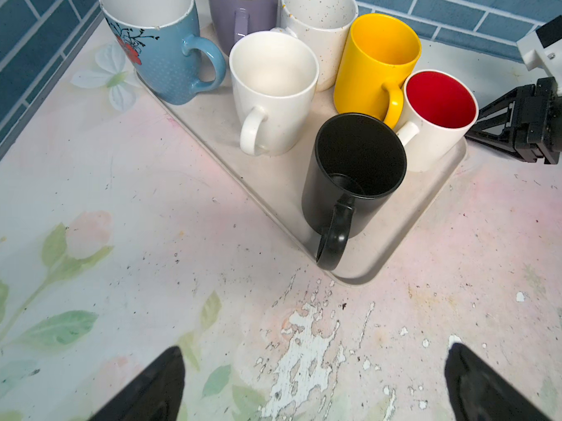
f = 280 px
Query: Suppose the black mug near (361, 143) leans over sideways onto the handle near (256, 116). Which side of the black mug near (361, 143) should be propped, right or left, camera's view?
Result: left
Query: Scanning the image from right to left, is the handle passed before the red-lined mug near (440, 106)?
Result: no
